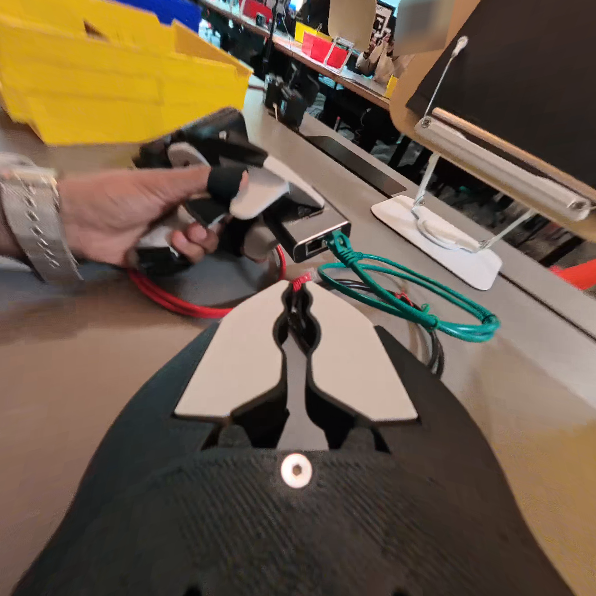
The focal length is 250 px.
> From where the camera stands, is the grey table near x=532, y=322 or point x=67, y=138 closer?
point x=67, y=138
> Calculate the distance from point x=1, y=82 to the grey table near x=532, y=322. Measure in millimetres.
663
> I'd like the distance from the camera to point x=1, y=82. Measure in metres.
0.228
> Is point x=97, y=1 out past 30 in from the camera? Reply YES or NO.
NO
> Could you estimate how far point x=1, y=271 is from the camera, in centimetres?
18.1
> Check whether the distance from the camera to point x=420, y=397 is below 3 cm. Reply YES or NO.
NO
